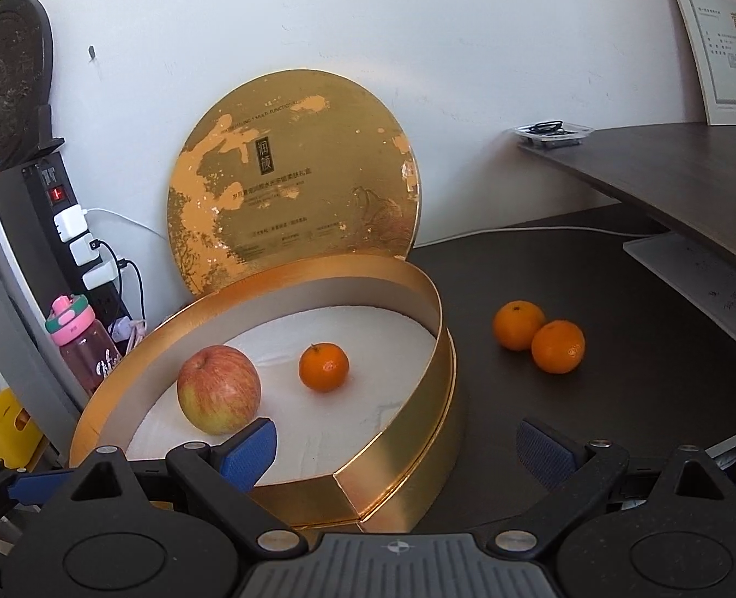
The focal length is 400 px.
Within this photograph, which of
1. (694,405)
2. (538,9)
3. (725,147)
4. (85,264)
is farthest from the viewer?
(85,264)

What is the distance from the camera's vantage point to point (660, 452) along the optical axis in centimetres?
20.2

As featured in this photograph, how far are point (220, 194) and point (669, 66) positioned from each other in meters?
0.73

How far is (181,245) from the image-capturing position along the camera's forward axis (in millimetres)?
533

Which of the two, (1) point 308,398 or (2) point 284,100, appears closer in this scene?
(1) point 308,398

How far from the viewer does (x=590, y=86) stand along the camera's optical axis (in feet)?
1.59

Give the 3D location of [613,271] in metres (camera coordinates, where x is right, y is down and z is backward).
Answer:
(0.277, -0.035, -0.400)

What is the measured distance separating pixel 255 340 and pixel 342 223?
0.570 feet

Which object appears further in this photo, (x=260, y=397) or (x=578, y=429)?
(x=260, y=397)

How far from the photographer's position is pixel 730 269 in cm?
31.9

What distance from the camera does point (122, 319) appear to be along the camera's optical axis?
59.2cm

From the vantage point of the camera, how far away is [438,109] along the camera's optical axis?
1.721 ft

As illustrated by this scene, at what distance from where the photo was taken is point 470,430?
0.28 metres

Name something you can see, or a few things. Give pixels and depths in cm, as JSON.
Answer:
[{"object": "gold box", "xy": [395, 466], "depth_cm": 20.5}, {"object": "apple", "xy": [219, 391], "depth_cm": 31.1}, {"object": "worktop", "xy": [640, 406], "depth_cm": 24.0}]

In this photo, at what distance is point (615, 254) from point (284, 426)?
423mm

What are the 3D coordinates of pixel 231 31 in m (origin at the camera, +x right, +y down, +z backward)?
(-0.206, -0.392, -0.473)

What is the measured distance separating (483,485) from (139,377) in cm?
38.3

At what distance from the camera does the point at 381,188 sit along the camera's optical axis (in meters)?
0.46
